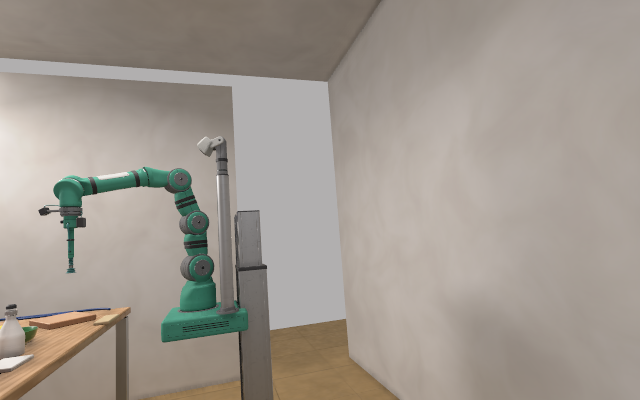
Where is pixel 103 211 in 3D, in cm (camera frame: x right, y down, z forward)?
(-163.9, 8.7, 253.6)

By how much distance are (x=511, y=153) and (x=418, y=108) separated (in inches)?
26.98

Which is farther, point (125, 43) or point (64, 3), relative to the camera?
point (125, 43)

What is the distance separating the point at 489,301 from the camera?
1.419m

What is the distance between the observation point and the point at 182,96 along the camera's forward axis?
9.235 feet

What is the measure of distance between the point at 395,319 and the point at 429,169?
3.372 feet

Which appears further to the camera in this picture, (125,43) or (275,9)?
(125,43)

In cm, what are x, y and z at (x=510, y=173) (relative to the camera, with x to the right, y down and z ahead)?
(73.7, -10.2, 129.6)

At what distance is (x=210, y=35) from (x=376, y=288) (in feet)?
7.247

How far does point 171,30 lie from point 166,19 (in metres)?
0.119

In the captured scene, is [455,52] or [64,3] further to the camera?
[64,3]

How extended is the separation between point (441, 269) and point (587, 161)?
0.860 m

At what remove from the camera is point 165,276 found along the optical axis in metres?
2.602

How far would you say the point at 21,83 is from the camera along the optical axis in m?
2.489

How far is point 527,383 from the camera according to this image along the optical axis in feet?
4.123

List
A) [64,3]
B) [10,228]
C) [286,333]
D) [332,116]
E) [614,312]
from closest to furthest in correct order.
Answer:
1. [614,312]
2. [64,3]
3. [10,228]
4. [332,116]
5. [286,333]

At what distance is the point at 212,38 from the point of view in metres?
2.491

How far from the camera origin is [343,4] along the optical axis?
7.309ft

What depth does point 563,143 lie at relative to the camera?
1.095 m

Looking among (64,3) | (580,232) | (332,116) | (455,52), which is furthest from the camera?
(332,116)

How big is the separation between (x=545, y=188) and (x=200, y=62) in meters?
2.665

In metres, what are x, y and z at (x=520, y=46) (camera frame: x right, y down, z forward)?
(0.739, -0.565, 1.235)

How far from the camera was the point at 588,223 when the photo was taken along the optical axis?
103.1 cm
